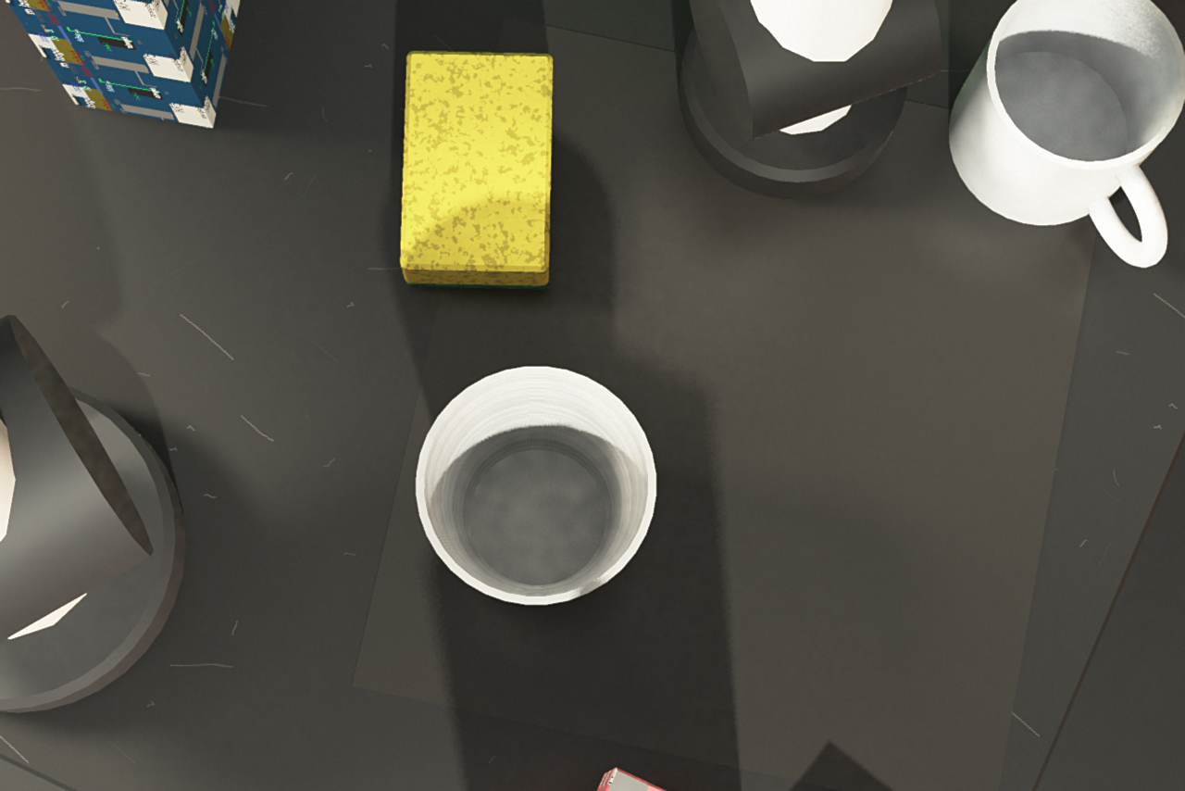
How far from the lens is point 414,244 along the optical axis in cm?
93.7

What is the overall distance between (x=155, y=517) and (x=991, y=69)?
1.251 ft

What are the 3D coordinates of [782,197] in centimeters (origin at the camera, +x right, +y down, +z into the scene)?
(8.2, -8.5, 97.4)

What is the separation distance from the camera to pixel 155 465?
92.2cm

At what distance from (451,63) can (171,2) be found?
0.136 meters

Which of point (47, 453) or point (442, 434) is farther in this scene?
point (442, 434)

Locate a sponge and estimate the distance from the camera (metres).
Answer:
(477, 169), 0.943 metres

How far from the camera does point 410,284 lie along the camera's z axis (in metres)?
0.965

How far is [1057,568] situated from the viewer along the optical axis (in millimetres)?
954

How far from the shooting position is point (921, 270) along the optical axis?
97.5 centimetres

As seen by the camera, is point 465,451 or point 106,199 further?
point 106,199

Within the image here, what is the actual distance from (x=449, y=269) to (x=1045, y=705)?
308 millimetres

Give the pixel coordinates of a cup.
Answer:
(536, 485)

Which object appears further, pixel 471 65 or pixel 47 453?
pixel 471 65

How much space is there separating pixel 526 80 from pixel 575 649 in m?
0.240

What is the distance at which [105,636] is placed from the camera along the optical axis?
90.7cm

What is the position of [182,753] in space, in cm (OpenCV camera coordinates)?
(-16.9, 14.8, 93.3)

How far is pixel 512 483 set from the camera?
0.951 m

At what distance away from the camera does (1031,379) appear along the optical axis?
968 mm
